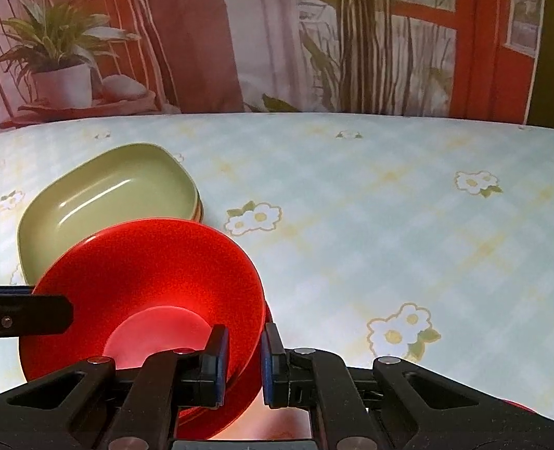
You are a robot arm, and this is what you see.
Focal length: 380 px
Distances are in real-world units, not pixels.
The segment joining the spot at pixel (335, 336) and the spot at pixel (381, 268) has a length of 6.4 centimeters.
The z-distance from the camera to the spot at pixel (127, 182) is 33.5 centimeters.
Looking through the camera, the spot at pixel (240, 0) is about 43.3 centimeters away.
